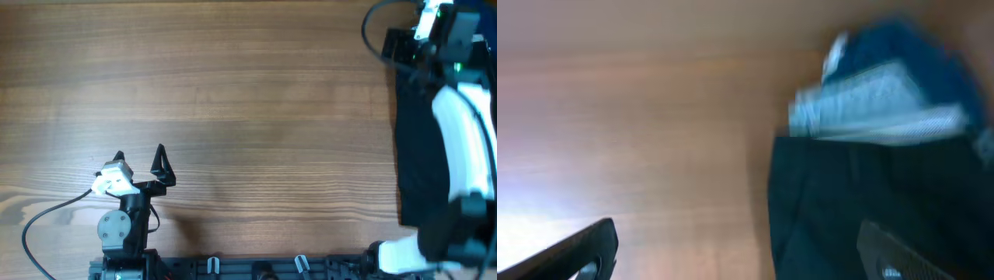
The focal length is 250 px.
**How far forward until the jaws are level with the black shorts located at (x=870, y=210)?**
0.151 m.

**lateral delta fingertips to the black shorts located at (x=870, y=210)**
Right 0.141 m.

